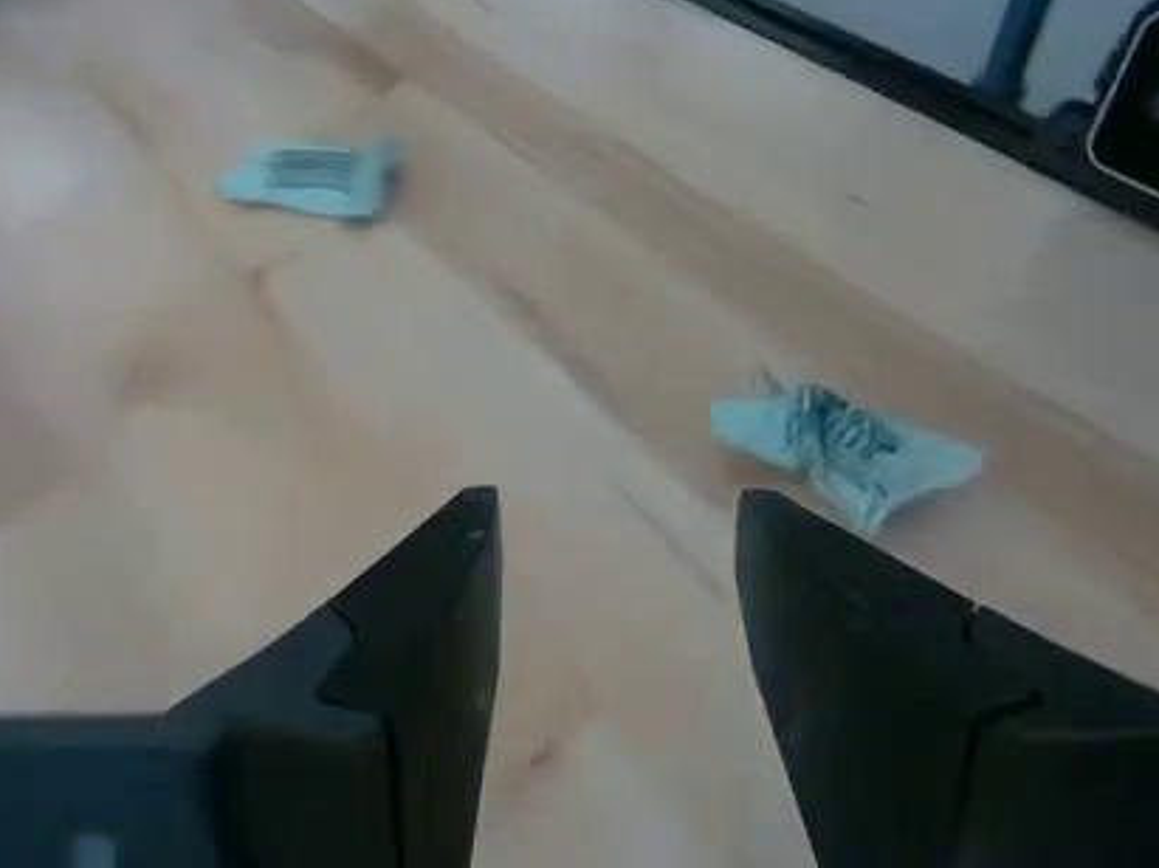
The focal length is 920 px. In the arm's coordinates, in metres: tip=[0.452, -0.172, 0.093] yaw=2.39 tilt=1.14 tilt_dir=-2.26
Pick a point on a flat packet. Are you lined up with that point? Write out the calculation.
Flat packet: at (305, 178)
Going straight down, the gripper lands at: (654, 772)
Offset right in the image: about -0.088 m
Offset up in the image: about 0.171 m
Image right, in the arm's axes = (cos(yaw), sin(yaw)) = (cos(2.39), sin(2.39)) = (-0.731, 0.683)
Image up, in the arm's axes = (-sin(yaw), cos(yaw)) = (-0.683, -0.731)
Move = offset right * image right + offset up * image up = -0.088 * (-0.731, 0.683) + 0.171 * (-0.683, -0.731) = (-0.052, -0.185) m
Goal = tip + move = (0.452, -0.172) + (-0.052, -0.185) = (0.400, -0.357) m
Distance to move = sqrt((-0.052)^2 + (-0.185)^2) = 0.192 m
Lined up (within 0.02 m)? 0.192 >= 0.02, so no
